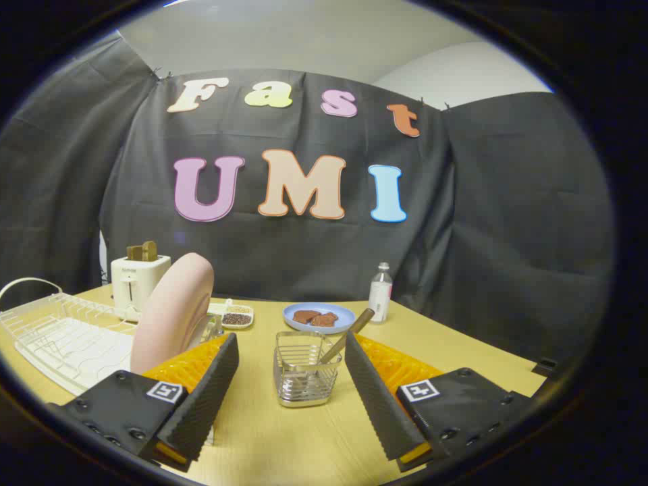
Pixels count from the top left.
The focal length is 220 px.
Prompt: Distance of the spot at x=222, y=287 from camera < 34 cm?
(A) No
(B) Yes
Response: (A) No

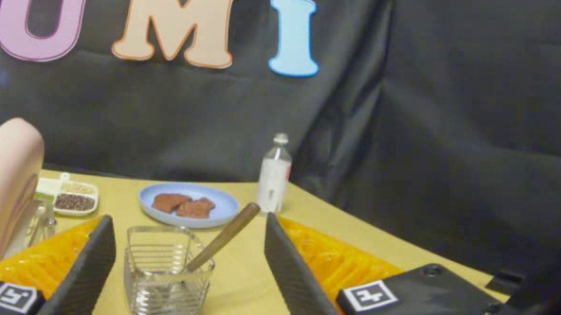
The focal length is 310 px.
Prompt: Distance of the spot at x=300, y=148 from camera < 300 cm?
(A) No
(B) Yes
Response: (B) Yes

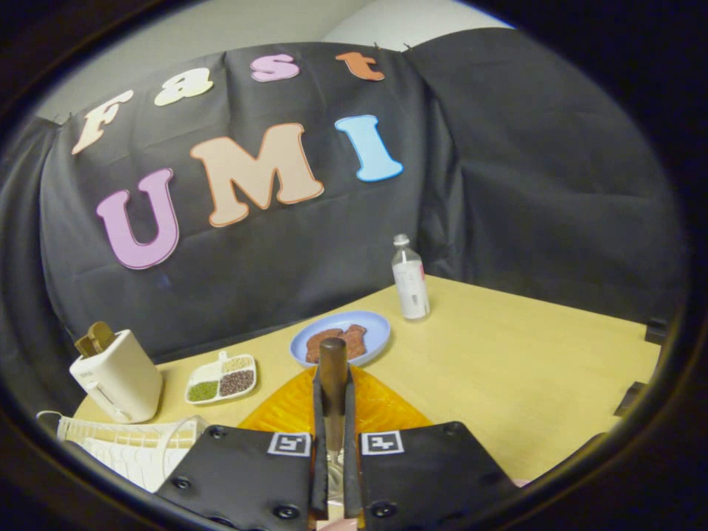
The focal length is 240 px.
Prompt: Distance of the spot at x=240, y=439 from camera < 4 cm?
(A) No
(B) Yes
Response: (A) No

